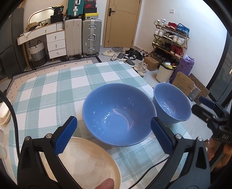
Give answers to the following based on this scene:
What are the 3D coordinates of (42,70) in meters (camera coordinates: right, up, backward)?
(-1.591, 0.445, -1.460)

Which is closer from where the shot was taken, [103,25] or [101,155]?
[101,155]

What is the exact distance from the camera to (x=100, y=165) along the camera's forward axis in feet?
0.642

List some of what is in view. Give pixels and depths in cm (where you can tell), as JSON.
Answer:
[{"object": "cream plate", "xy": [87, 160], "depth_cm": 20.4}, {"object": "teal-and-white checked tablecloth", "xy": [51, 94], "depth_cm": 37.8}, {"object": "black cable", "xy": [145, 173]}, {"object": "large blue bowl", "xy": [119, 113], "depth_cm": 31.9}]

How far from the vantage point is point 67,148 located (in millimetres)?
212

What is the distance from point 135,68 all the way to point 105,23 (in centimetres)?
174.7

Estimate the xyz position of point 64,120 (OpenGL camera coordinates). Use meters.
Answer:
(-0.197, -0.118, -0.301)

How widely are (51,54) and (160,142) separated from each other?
2.338m

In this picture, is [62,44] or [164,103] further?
[62,44]

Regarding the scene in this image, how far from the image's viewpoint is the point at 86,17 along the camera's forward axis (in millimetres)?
1420

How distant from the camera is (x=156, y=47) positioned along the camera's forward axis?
6.516ft

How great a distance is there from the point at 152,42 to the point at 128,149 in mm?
2768

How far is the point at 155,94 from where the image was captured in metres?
0.362

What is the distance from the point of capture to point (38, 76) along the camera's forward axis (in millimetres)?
466

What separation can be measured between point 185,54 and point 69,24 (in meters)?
2.464

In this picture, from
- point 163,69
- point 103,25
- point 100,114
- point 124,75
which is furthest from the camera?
point 103,25

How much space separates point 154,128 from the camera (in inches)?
3.78

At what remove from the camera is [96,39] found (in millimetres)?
1818
